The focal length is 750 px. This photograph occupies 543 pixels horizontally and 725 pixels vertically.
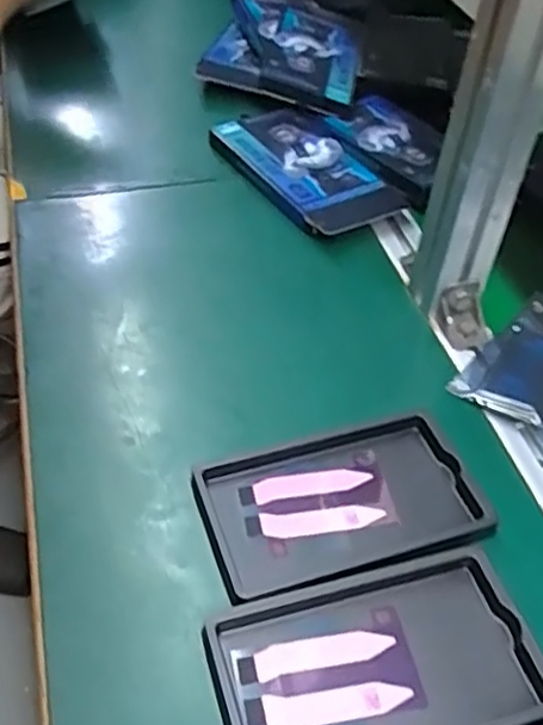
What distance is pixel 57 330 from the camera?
548mm

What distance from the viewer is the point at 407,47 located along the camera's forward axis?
32.04 inches

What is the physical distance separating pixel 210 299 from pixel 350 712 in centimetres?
31.8

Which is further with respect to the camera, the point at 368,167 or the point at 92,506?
the point at 368,167

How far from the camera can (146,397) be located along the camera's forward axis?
1.630ft

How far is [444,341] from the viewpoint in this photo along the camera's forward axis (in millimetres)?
556

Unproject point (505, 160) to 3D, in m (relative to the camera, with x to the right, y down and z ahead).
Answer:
(0.147, -0.127, 0.482)

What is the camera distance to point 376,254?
2.038 ft

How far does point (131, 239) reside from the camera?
2.012ft

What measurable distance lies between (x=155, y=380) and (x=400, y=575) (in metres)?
0.203

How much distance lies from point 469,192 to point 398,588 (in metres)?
0.253

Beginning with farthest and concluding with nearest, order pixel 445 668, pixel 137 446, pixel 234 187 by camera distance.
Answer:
pixel 234 187 → pixel 137 446 → pixel 445 668

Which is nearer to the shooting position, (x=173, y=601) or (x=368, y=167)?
(x=173, y=601)

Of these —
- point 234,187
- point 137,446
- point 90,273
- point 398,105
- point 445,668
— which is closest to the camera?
point 445,668

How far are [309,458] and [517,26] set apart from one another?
270 millimetres

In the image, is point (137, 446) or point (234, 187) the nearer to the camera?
point (137, 446)

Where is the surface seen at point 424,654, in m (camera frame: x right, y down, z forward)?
(0.079, 0.151, 0.394)

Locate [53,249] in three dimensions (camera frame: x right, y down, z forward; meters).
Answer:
(-0.177, -0.091, 0.601)

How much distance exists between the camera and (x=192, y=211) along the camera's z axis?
0.635 m

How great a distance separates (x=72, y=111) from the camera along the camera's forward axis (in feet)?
2.868

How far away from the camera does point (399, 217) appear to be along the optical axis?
2.090 feet

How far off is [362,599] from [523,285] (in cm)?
30.5

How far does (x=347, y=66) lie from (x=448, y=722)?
610 millimetres
